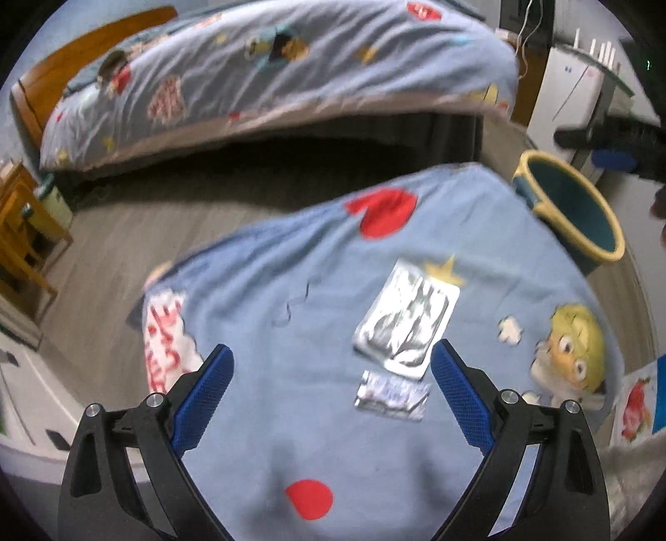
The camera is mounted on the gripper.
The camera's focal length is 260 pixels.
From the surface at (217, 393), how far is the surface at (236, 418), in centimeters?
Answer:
Close to 12 cm.
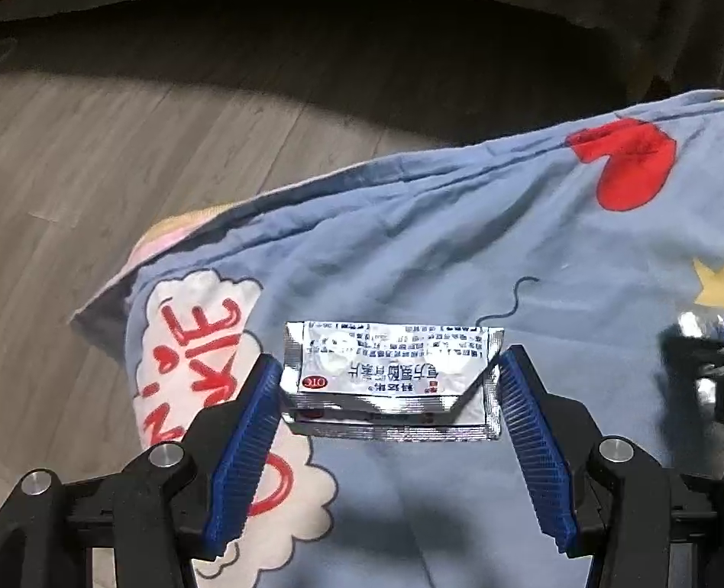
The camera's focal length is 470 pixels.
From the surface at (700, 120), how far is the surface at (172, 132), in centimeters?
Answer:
Close to 63 cm.
